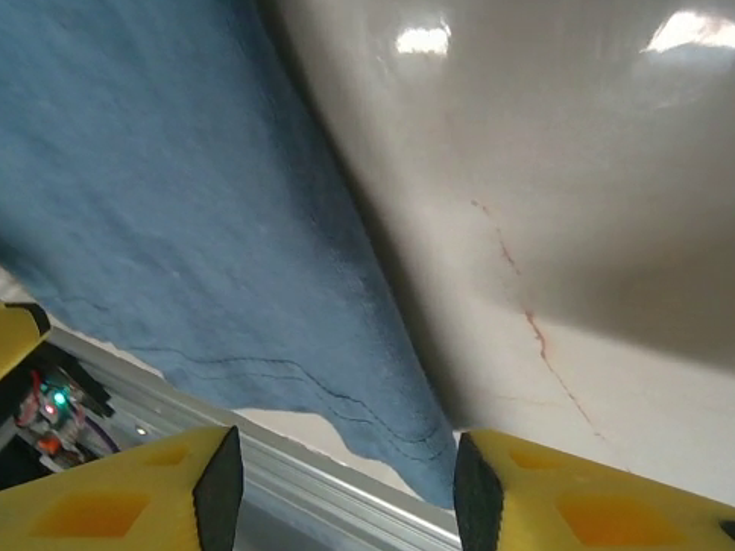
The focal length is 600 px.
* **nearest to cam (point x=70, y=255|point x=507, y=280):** point x=507, y=280
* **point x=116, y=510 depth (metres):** 0.073
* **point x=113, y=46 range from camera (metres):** 0.100
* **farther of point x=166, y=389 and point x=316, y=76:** point x=166, y=389
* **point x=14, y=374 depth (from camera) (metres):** 0.419
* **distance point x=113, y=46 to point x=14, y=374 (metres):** 0.398
